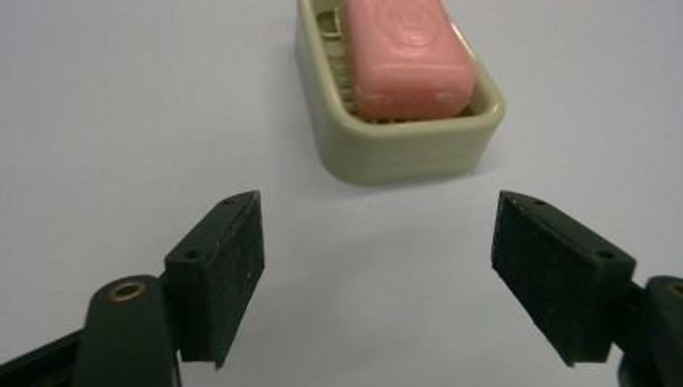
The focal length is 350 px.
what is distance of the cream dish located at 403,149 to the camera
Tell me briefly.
About 15.1 cm.

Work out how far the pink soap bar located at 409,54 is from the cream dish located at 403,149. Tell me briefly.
Roughly 4.2 cm in a straight line.

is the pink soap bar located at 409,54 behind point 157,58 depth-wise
No

